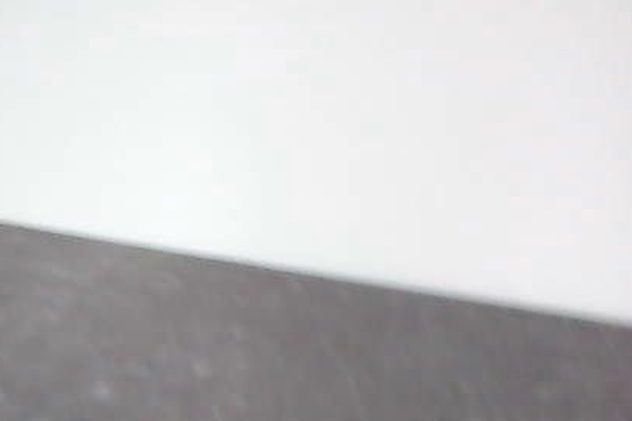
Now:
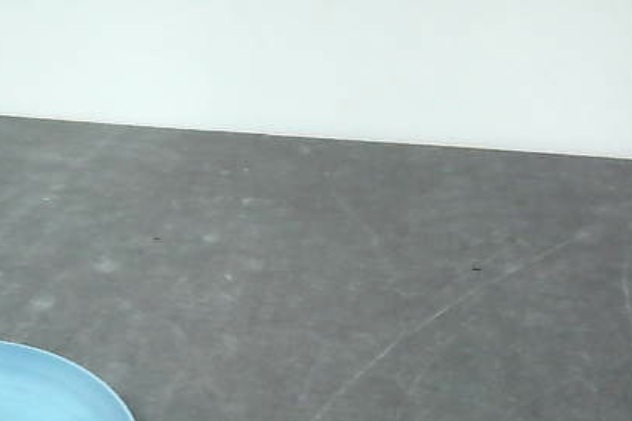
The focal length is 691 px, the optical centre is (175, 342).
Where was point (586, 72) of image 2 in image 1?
[554, 236]
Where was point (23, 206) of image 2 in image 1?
[29, 323]
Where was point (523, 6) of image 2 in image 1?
[498, 175]
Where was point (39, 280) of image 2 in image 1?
[38, 403]
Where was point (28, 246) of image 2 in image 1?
[31, 366]
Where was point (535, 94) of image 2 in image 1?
[508, 251]
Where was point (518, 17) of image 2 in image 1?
[494, 183]
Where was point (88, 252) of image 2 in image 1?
[86, 377]
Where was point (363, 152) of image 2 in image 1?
[348, 290]
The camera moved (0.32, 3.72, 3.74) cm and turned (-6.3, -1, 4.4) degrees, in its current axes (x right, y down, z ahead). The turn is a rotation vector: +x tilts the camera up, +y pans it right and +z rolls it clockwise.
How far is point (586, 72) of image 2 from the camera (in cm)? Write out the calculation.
Match in image 1: (554, 236)
Lens distortion: small
With the camera's turn undone = (554, 236) rotated by (6.3, 1, -4.4) degrees = (567, 125)
Parallax in y = 125 − 72 = 53 px
Pixels from centre = 125 − 342 = -217 px
Depth = (focal length × move down − pixels from centre × move ahead) ÷ parallax = (691 × 3.72 − (-217) × 3.74) ÷ 53 = (2570.52 − (-811.58)) ÷ 53 = 3382.1 ÷ 53 = 63.8 cm
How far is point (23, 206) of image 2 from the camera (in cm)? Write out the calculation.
Match in image 1: (29, 323)
Lens distortion: small
With the camera's turn undone = (29, 323) rotated by (6.3, 1, -4.4) degrees = (36, 258)
Parallax in y = 258 − 206 = 52 px
Pixels from centre = 258 − 342 = -84 px
Depth = (focal length × move down − pixels from centre × move ahead) ÷ parallax = (691 × 3.72 − (-84) × 3.74) ÷ 52 = (2570.52 − (-314.16)) ÷ 52 = 2884.68 ÷ 52 = 55.5 cm
